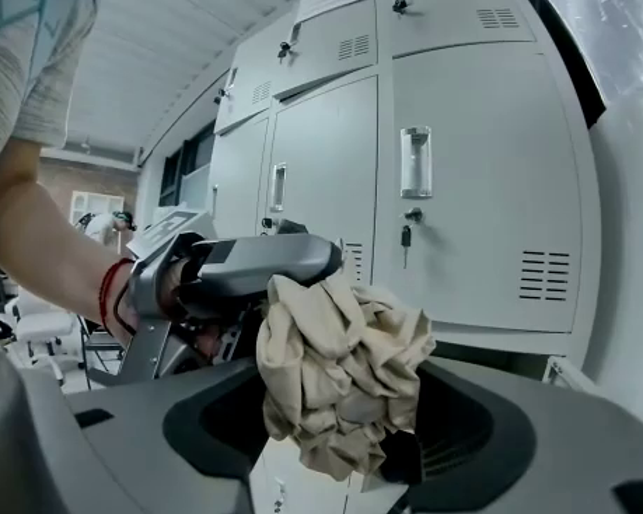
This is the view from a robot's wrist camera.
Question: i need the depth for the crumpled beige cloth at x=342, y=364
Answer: 7 centimeters

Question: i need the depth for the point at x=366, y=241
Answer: 32 centimeters

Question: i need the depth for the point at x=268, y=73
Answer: 46 centimeters

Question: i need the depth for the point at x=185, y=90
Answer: 174 centimeters

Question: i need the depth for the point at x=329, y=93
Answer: 35 centimeters

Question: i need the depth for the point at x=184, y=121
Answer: 197 centimeters

